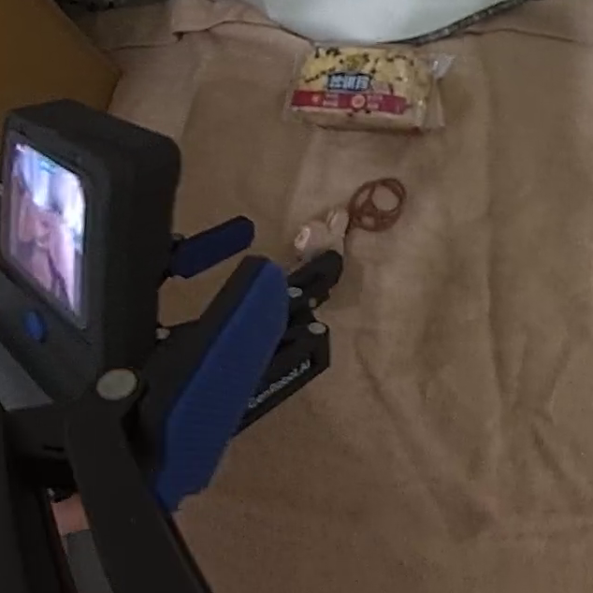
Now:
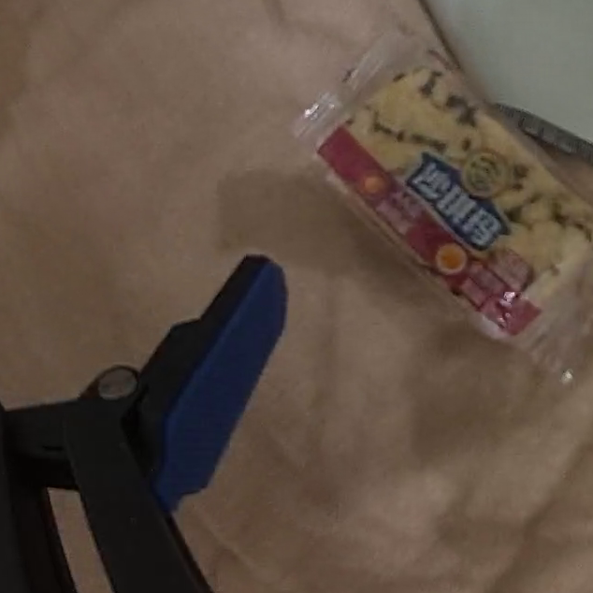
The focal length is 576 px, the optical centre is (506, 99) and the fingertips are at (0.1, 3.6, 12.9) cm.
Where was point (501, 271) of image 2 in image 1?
[378, 91]
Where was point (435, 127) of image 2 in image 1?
[327, 64]
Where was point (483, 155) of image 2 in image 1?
[348, 59]
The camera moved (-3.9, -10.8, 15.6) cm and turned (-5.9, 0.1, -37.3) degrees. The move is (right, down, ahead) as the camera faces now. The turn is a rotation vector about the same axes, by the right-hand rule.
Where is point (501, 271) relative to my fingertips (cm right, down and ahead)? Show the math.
In image 1: (378, 91)
Lens distortion: small
With the camera's turn undone = (378, 91) rotated by (5.9, -0.1, 37.3) degrees = (426, -42)
Disparity in y = -42 - 271 = -313 px
Pixels from centre = -42 - 99 = -141 px
Depth = (focal length * move down - pixels from centre * move ahead) / disparity = (576 * (-10.8) - (-141) * 15.6) / (-313) = (-6220.8 - (-2199.6)) / (-313) = -4021.2 / (-313) = 12.8 cm
Right of the camera = (x - centre x) * depth / focal length = (501 - 506) * 12.8 / 576 = -0.1 cm
Down from the camera = (y - centre y) * depth / focal length = (271 - 99) * 12.8 / 576 = 3.8 cm
Offset = (right, down, depth) - fingertips = (-0.1, 3.8, 12.8) - (0.1, 3.6, 12.9) = (-0.2, 0.2, -0.1) cm
Would the fingertips close on that exact spot? yes
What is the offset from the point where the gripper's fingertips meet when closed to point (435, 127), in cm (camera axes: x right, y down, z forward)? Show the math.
In image 1: (327, 64)
Lens distortion: small
With the camera's turn undone = (327, 64) rotated by (5.9, -0.1, 37.3) degrees = (400, -97)
Disparity in y = -97 - 127 = -224 px
Pixels from centre = -97 - 99 = -196 px
Depth = (focal length * move down - pixels from centre * move ahead) / disparity = (576 * (-10.8) - (-196) * 15.6) / (-224) = (-6220.8 - (-3057.6)) / (-224) = -3163.2 / (-224) = 14.1 cm
Right of the camera = (x - centre x) * depth / focal length = (435 - 506) * 14.1 / 576 = -1.7 cm
Down from the camera = (y - centre y) * depth / focal length = (127 - 99) * 14.1 / 576 = 0.7 cm
Offset = (right, down, depth) - fingertips = (-1.7, 0.7, 14.1) - (0.1, 3.6, 12.9) = (-1.8, -2.9, 1.2) cm
Would the fingertips close on that exact spot? no
